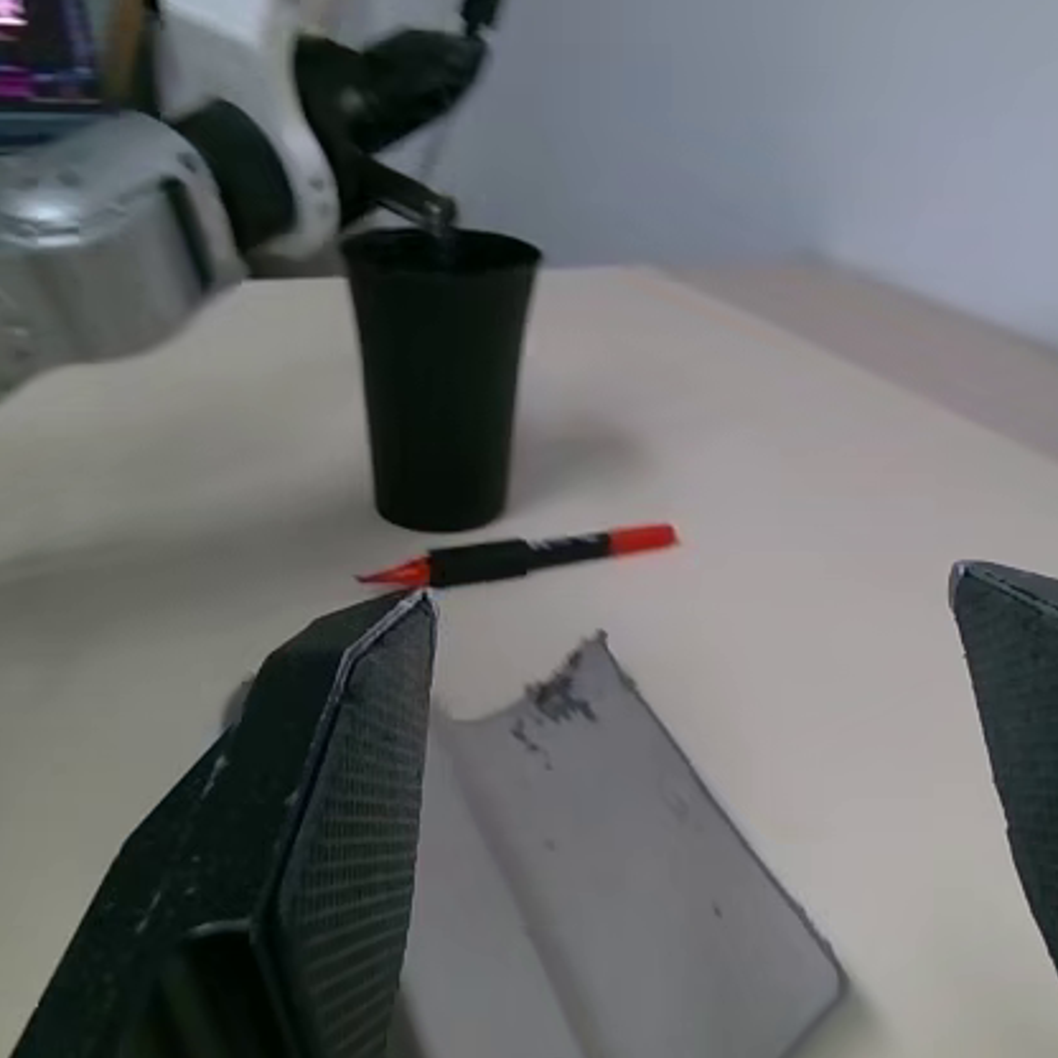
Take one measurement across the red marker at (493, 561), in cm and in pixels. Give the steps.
True span ≈ 13.8 cm
Edges: (359, 580), (677, 536)
Span in the image = √((677 - 359)² + (580 - 536)²) = 321 px
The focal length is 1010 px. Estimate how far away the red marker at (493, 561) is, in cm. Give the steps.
Distance from the camera = focal length · true span / span in the image = 1010 · 13.8 / 321 = 43.4 cm
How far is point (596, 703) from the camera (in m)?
0.31
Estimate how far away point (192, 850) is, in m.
0.06
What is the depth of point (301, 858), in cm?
6.2
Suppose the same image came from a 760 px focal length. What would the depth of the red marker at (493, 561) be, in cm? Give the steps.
Distance from the camera = focal length · true span / span in the image = 760 · 13.8 / 321 = 32.7 cm
